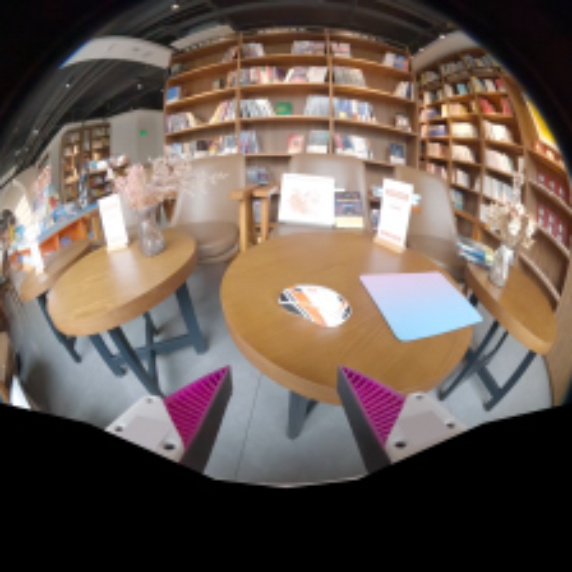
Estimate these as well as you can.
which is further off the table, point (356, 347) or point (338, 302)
point (338, 302)
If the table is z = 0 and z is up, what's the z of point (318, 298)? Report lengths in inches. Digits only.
1.4
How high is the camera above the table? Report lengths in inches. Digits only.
9.9
